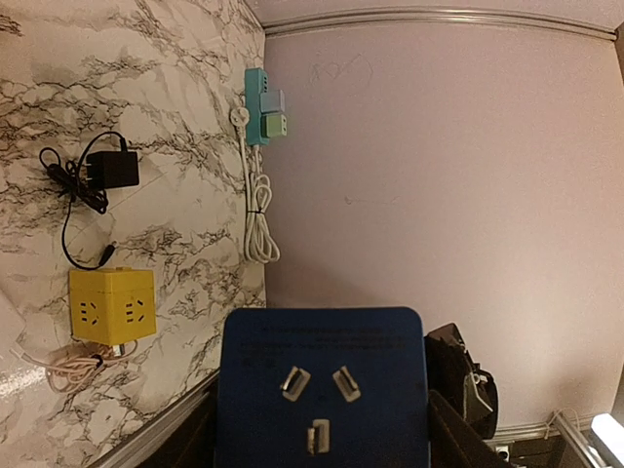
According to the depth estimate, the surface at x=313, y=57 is 28 in from the camera.
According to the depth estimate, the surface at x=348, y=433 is 3 in from the camera.
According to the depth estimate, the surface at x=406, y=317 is 4 in from the camera.
